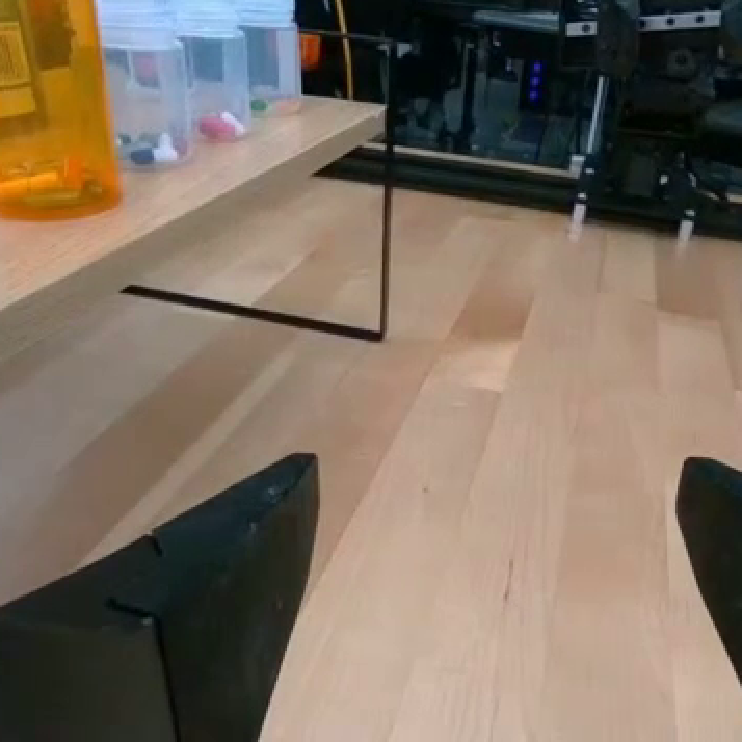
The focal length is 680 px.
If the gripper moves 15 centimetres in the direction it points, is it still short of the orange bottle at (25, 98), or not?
No.
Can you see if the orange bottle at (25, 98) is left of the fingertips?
Yes.
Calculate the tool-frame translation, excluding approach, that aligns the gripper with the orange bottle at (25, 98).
11.6 centimetres left / 6.4 centimetres up.
